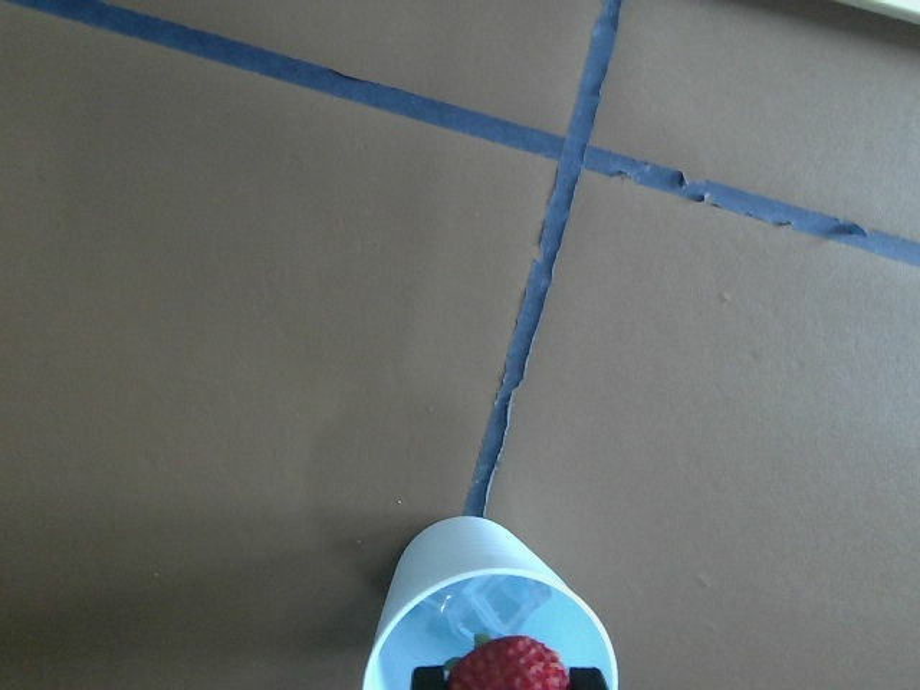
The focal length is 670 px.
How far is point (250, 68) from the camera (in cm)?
26.0
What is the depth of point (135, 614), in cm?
27.0
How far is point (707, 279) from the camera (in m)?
0.284
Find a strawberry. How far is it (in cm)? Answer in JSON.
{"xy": [515, 661], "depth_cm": 14.9}
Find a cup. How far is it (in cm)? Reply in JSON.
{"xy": [462, 559], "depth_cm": 21.3}
